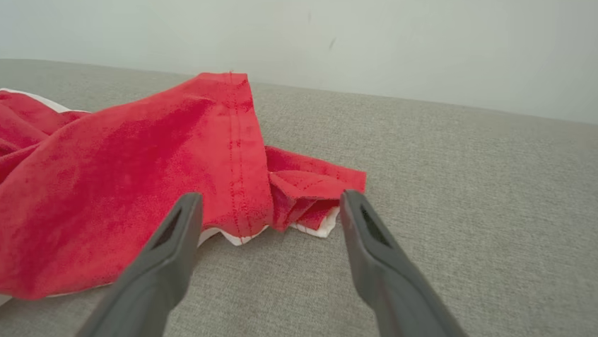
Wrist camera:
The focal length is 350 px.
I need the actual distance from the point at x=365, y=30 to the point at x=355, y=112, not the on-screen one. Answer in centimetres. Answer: 20.2 cm
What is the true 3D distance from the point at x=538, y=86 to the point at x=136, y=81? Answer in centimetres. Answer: 49.8 cm
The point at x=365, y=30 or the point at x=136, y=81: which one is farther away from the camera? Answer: the point at x=365, y=30
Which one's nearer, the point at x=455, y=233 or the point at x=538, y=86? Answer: the point at x=455, y=233
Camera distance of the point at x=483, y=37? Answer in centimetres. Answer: 44.5 cm
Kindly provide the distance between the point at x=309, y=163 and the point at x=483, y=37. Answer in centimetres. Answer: 34.9 cm
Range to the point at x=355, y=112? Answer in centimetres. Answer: 32.9 cm
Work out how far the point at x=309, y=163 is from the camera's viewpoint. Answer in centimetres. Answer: 22.6 cm
